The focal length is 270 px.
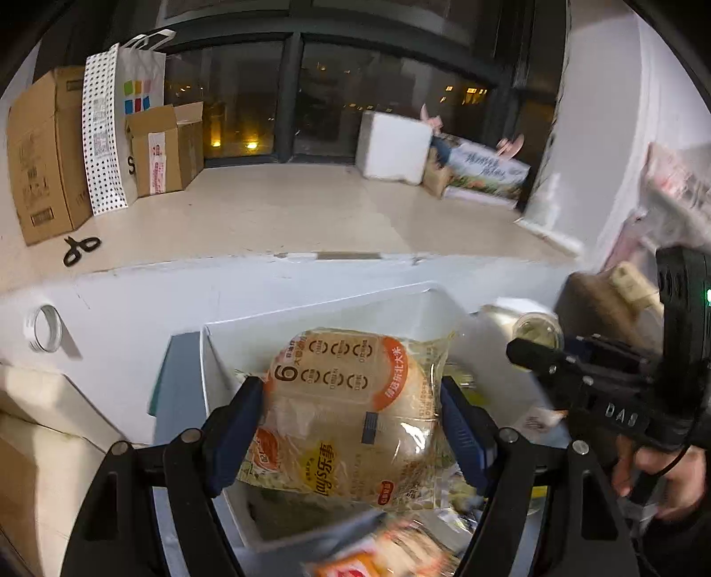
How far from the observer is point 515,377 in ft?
0.80

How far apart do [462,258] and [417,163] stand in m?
0.38

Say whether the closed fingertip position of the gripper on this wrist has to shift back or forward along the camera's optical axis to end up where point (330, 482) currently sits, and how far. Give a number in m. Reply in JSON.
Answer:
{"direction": "back", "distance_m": 0.040}

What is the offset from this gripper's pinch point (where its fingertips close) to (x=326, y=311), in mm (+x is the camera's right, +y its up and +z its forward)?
(-25, 30, 165)

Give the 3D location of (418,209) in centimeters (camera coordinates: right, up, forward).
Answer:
(14.0, 20.2, 52.7)

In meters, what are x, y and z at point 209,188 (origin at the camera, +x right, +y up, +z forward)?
(-0.314, 0.266, 0.511)

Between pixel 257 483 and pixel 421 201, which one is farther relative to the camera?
pixel 421 201

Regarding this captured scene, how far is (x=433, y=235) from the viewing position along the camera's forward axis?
442mm

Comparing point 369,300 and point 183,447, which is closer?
point 183,447

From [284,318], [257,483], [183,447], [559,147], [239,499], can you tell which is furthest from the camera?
[559,147]

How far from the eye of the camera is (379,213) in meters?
0.48

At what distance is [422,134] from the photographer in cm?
58.1

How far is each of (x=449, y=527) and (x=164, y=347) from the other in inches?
18.46

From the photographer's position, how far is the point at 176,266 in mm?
301

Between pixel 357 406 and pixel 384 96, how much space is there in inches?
34.84

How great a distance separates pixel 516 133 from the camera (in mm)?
693

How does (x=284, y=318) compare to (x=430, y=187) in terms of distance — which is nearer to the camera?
(x=284, y=318)

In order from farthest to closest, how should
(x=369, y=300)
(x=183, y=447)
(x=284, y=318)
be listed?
(x=369, y=300) > (x=284, y=318) > (x=183, y=447)

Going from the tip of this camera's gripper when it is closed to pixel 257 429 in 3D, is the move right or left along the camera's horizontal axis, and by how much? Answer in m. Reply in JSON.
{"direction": "left", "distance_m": 0.038}

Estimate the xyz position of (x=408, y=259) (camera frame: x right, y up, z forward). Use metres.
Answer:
(0.083, 0.069, 0.383)

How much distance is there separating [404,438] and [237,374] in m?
0.24

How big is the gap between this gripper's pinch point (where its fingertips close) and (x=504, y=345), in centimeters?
20.8

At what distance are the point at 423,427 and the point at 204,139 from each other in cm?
88.9

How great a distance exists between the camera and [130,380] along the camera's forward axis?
1.355 feet

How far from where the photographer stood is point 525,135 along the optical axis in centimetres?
65.9

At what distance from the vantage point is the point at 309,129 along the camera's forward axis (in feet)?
2.27

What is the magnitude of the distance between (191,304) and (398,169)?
0.58 metres
